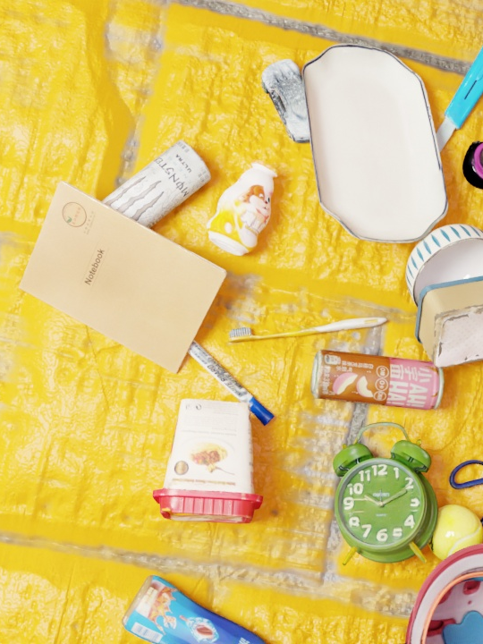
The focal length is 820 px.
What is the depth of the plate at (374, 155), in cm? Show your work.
Edges: (356, 45), (387, 243)
True size across the view ≈ 23.5 cm
Size in the image = √((387 - 356)² + (243 - 45)²) = 200 px
Depth = focal length · true size / size in the image = 820 · 23.5 / 200 = 96.3 cm
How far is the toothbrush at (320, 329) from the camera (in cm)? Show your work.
Edges: (228, 335), (386, 322)
True size across the view ≈ 18.7 cm
Size in the image = √((386 - 228)² + (335 - 322)²) = 159 px
Depth = focal length · true size / size in the image = 820 · 18.7 / 159 = 96.4 cm
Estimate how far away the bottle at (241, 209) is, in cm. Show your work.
Edges: (266, 166), (223, 250)
True size across the view ≈ 11.0 cm
Size in the image = √((266 - 223)² + (250 - 166)²) = 94 px
Depth = focal length · true size / size in the image = 820 · 11.0 / 94 = 96.0 cm
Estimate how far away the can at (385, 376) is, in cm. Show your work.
Edges: (311, 373), (442, 387)
True size across the view ≈ 15.3 cm
Size in the image = √((442 - 311)² + (387 - 373)²) = 132 px
Depth = focal length · true size / size in the image = 820 · 15.3 / 132 = 95.0 cm
